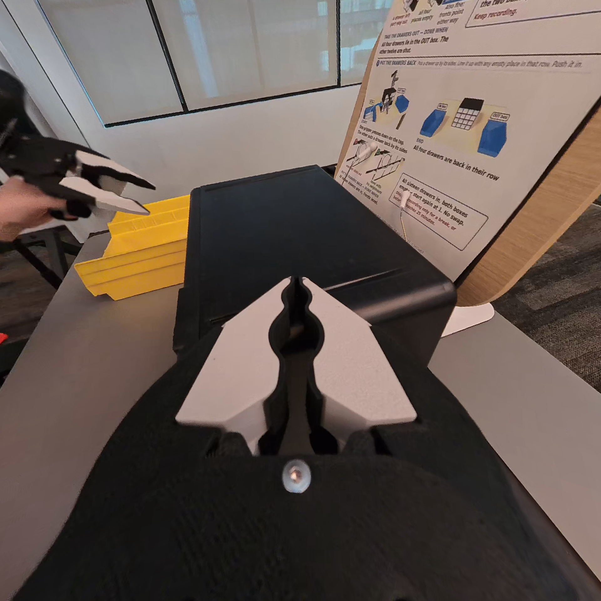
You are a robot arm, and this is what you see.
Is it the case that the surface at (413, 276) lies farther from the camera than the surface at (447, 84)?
nope
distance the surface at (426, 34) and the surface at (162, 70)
110.9 in
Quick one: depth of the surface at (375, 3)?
90.7 in
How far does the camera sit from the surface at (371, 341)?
3.5 in
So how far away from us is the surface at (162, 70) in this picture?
83.8 in
